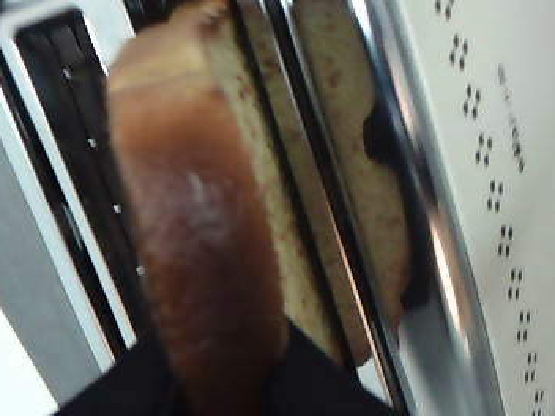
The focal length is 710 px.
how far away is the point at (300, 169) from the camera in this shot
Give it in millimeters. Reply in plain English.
The point at (300, 169) sits 179mm from the camera.

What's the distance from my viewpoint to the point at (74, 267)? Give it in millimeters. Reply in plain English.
The depth of the point at (74, 267) is 253mm.

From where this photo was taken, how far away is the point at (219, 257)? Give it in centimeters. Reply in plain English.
Measured from the camera, the point at (219, 257) is 8.6cm away.

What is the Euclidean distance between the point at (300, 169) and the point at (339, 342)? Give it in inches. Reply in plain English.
Measured point to point, the point at (300, 169) and the point at (339, 342) are 2.0in apart.

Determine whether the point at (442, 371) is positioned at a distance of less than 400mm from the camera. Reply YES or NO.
YES.

